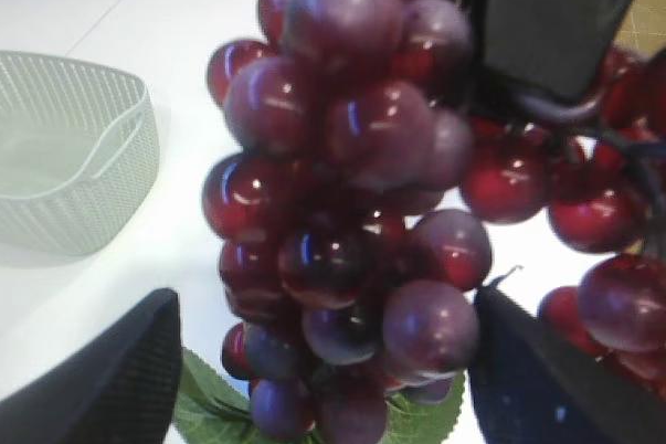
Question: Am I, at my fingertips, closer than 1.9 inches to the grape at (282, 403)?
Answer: Yes

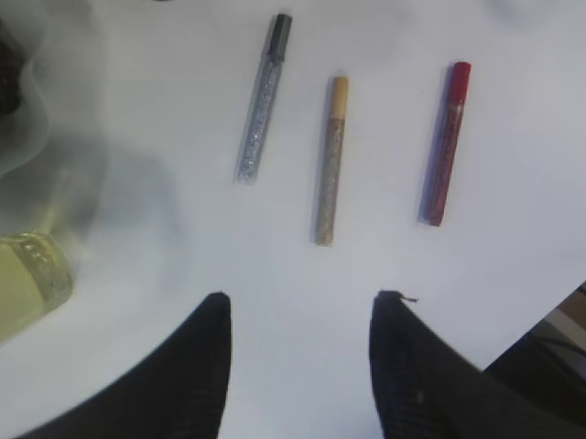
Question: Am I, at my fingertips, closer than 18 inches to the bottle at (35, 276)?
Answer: Yes

